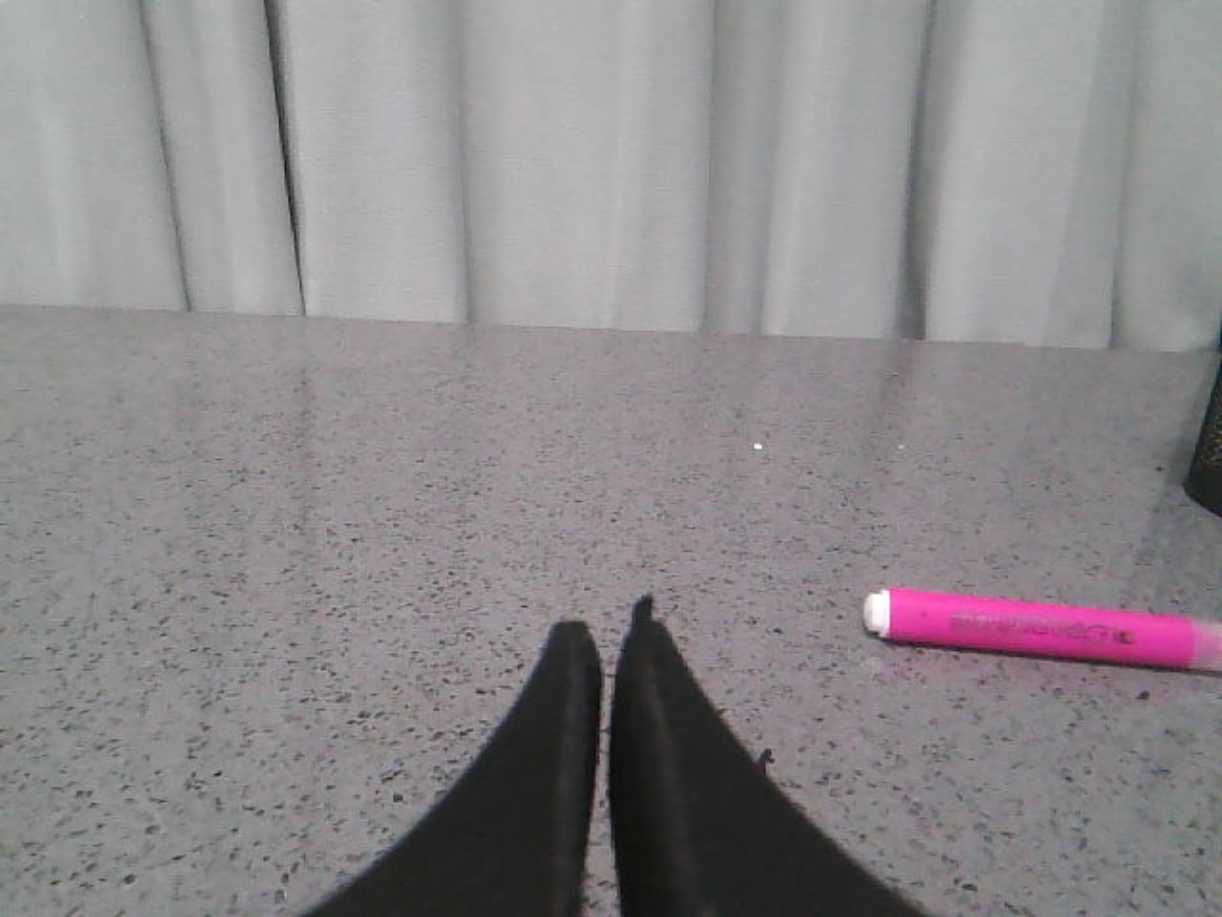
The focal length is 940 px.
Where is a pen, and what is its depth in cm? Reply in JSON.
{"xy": [1173, 640], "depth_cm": 29.1}
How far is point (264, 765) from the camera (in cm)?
23.6
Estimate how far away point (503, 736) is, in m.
0.084
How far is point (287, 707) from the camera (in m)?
0.256
